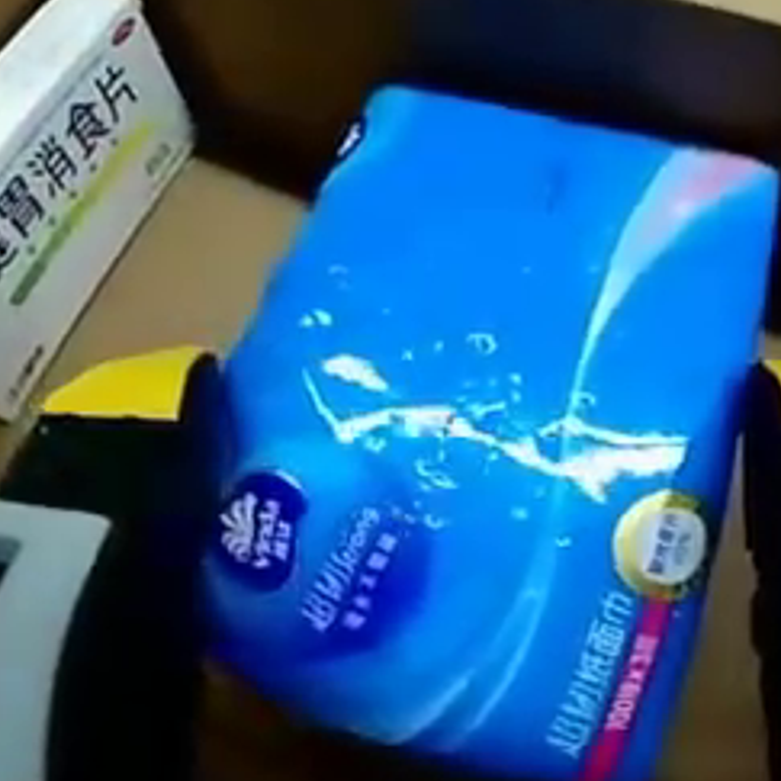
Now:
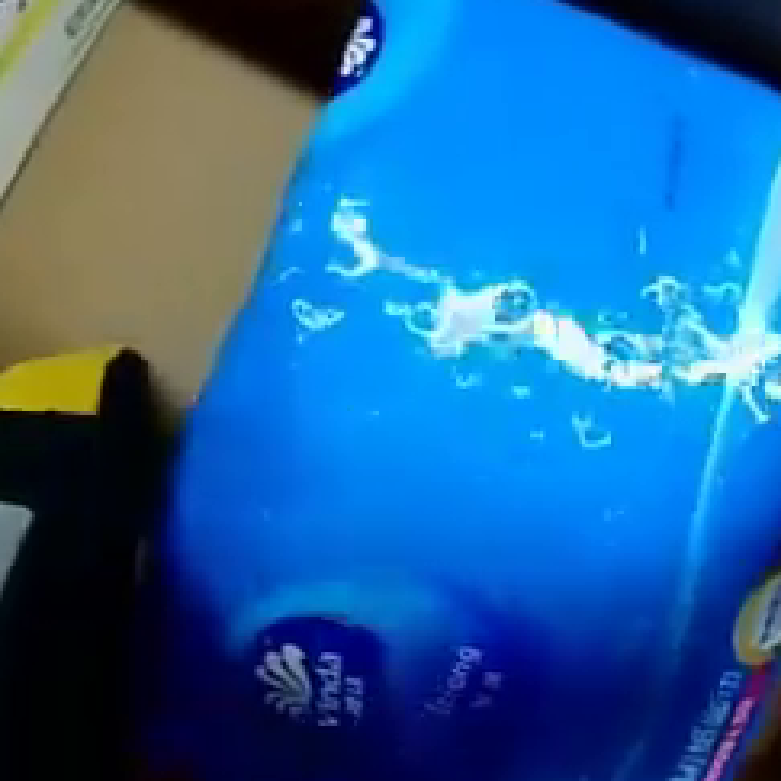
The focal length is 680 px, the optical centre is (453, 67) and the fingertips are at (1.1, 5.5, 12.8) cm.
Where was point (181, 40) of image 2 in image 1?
[232, 183]
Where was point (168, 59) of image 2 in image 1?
[221, 197]
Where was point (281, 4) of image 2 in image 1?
[299, 146]
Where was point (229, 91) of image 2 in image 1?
[267, 213]
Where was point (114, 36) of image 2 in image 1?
[182, 183]
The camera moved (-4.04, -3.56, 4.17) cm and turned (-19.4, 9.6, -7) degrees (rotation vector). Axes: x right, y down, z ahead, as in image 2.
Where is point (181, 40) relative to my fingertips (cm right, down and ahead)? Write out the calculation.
Match in image 1: (232, 183)
Lens distortion: large, but it mostly cancels out here
Without the rotation = (232, 183) rotated by (19.4, -9.6, 7) degrees = (96, -87)
Shift in y = -87 - 40 = -127 px
Pixels from centre = -87 - 67 = -154 px
Depth = (focal length × move down - pixels from centre × move ahead) / shift = (680 × (-3.56) - (-154) × 4.17) / (-127) = (-2420.8 - (-642.18)) / (-127) = -1778.62 / (-127) = 14.0 cm
Right of the camera ≈ -5.9 cm
Down from the camera ≈ -0.6 cm
Offset = (right, down, depth) - fingertips = (-5.9, -0.6, 14.0) - (1.1, 5.5, 12.8) = (-7.0, -6.1, 1.2) cm
Would the fingertips close on that exact spot? no
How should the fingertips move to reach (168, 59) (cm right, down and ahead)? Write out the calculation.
Match in image 1: (221, 197)
Lens distortion: large, but it mostly cancels out here
Without the rotation = (221, 197) rotated by (19.4, -9.6, 7) degrees = (83, -74)
Shift in y = -74 - 59 = -133 px
Pixels from centre = -74 - 67 = -141 px
Depth = (focal length × move down - pixels from centre × move ahead) / shift = (680 × (-3.56) - (-141) × 4.17) / (-133) = (-2420.8 - (-587.97)) / (-133) = -1832.83 / (-133) = 13.8 cm
Right of the camera ≈ -6.2 cm
Down from the camera ≈ -0.2 cm
Offset = (right, down, depth) - fingertips = (-6.2, -0.2, 13.8) - (1.1, 5.5, 12.8) = (-7.3, -5.7, 1.0) cm
Would the fingertips close on that exact spot? no
